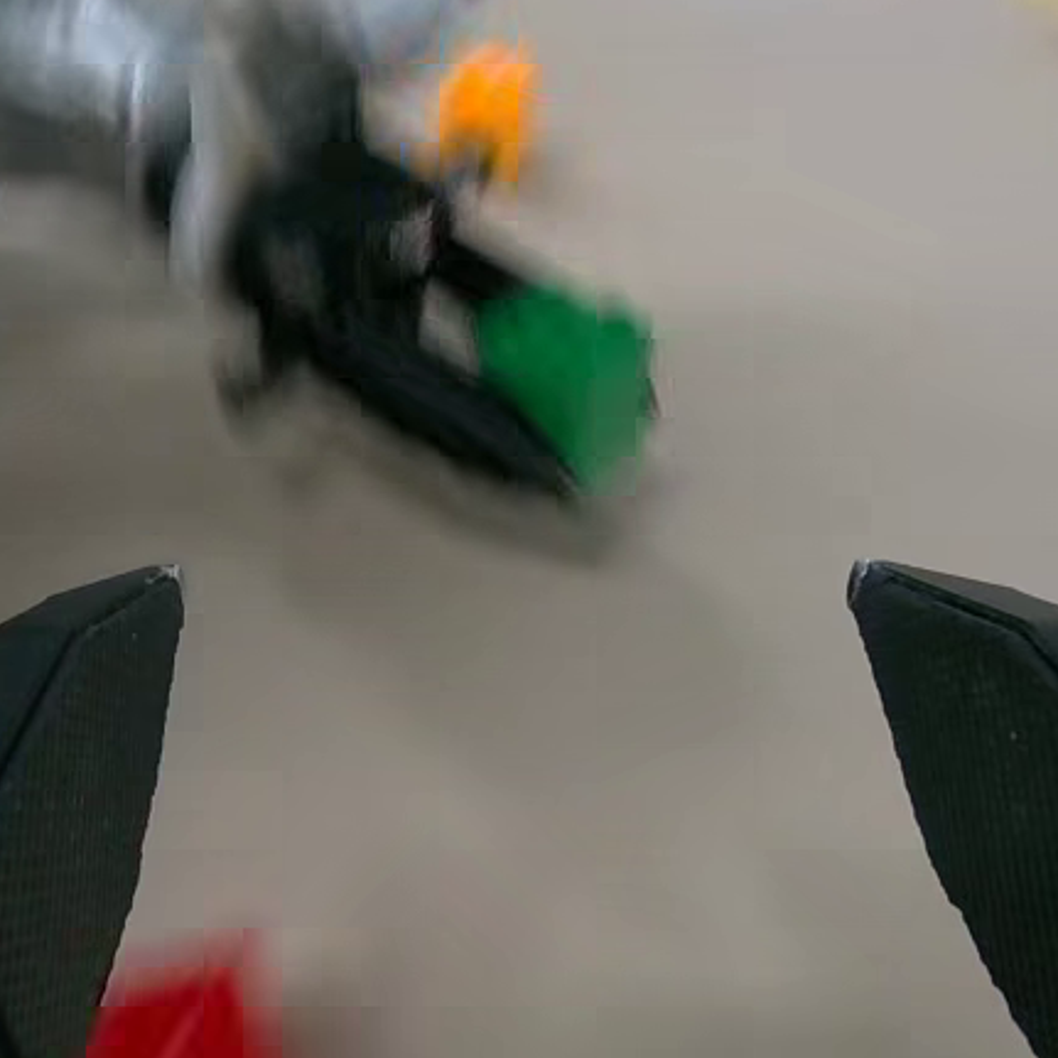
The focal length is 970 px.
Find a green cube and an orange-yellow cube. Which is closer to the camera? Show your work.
Green cube: pixel (565, 381), depth ≈ 22.2 cm
Orange-yellow cube: pixel (484, 109), depth ≈ 37.4 cm
Depths: 22.2 < 37.4
Answer: green cube
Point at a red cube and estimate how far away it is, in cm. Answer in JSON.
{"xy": [180, 1027], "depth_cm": 13.3}
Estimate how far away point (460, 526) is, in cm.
25.1
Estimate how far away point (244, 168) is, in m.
0.245
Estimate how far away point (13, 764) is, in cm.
6.3
